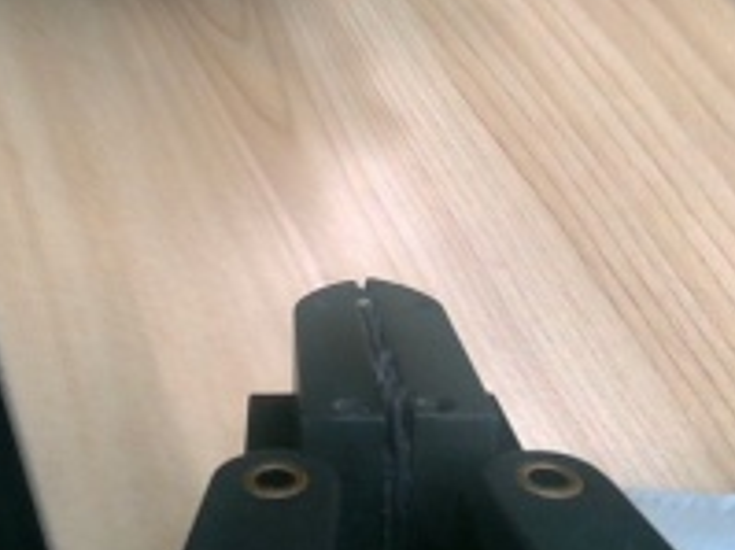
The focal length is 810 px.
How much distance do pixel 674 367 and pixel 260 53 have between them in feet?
0.500

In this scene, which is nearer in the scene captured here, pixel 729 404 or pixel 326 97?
pixel 729 404

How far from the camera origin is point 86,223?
223 millimetres

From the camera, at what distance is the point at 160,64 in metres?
0.250

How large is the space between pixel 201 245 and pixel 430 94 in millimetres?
86

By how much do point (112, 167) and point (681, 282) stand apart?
16.3cm

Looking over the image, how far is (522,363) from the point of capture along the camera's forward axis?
0.697 feet

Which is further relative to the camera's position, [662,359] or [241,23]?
[241,23]

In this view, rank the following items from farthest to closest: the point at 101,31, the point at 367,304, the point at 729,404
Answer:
the point at 101,31
the point at 729,404
the point at 367,304

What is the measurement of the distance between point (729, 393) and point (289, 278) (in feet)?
0.385

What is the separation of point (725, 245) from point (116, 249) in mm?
170

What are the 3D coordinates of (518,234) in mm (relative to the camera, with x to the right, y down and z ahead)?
(42, -11, 230)

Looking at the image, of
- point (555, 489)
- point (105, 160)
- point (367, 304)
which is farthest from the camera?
point (105, 160)

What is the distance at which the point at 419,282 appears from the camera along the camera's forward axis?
0.221 metres

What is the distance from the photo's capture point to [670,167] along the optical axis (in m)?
0.244

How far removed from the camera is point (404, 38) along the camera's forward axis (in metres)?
0.261

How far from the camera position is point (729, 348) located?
0.219 metres

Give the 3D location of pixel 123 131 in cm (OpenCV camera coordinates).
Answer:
(-7.4, -4.3, 23.8)

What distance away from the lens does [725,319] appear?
0.729ft

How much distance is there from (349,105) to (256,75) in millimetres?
31

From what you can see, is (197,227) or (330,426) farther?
(197,227)

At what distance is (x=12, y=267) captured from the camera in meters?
0.215

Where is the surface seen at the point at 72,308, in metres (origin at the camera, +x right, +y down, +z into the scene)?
(-0.080, 0.009, 0.211)
